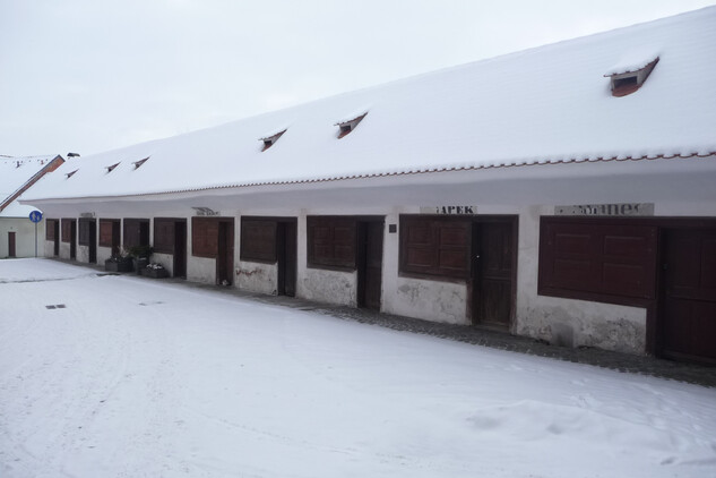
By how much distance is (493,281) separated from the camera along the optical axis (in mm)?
8562

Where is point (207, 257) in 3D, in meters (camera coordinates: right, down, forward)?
(-4.60, 0.57, 14.88)

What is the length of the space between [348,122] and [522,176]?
5713 millimetres

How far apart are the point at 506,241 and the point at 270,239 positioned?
21.1 ft

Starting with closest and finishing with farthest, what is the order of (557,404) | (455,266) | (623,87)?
(557,404) → (623,87) → (455,266)

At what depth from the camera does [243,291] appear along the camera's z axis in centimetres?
1330

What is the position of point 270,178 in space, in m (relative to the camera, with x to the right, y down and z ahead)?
(-2.02, -1.41, 11.30)

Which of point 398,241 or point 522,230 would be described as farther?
point 398,241

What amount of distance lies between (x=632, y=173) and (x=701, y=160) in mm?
740

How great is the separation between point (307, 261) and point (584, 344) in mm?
6493

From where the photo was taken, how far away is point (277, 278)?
41.2 ft

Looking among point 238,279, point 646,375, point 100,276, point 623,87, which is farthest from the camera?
point 100,276

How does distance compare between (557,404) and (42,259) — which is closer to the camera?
(557,404)

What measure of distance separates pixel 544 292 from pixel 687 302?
1.86 meters

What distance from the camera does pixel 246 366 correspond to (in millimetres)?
6230

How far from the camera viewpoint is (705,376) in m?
5.98

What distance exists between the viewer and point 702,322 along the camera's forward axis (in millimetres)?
6453

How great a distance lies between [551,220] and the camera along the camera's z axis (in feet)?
24.9

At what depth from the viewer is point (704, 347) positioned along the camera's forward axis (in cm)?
646

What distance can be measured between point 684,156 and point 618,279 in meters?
2.17

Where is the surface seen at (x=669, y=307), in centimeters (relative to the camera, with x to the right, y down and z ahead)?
(429, 94, 671)

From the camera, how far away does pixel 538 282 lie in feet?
25.3

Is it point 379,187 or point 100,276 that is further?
point 100,276
